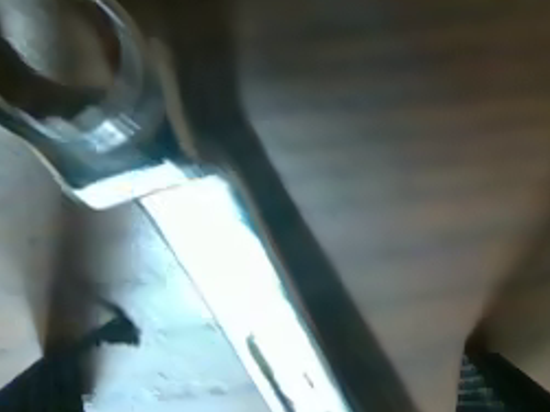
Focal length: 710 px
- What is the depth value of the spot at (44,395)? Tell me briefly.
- Depth: 0.083 m.
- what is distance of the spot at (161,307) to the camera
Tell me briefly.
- Around 0.089 m.
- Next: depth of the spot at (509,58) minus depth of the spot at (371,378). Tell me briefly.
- Approximately -0.032 m.
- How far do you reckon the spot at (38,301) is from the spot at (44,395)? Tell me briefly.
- About 0.012 m.
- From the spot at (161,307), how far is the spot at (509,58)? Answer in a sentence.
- It comes to 0.050 m.
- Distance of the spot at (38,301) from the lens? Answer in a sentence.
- The camera is 0.089 m from the spot at (38,301).
